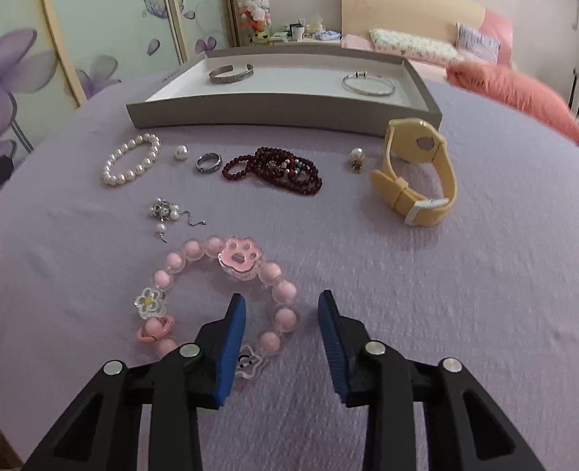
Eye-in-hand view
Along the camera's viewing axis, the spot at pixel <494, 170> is 18.9 cm out.
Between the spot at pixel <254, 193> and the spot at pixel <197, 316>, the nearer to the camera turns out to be the spot at pixel <197, 316>.
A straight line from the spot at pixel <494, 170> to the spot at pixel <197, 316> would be 27.4 cm long.
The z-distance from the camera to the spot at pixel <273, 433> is 9.2 cm.
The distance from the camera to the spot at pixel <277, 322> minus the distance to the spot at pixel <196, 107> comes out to -10.4 cm.
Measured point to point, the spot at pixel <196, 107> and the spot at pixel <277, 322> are 21.4 cm apart.
